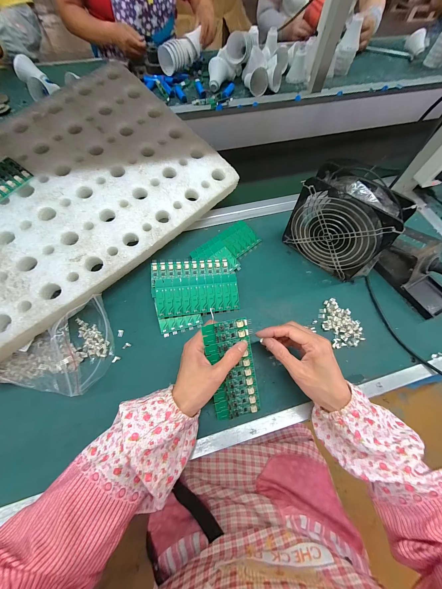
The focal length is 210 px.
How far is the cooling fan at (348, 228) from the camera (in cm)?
36.2
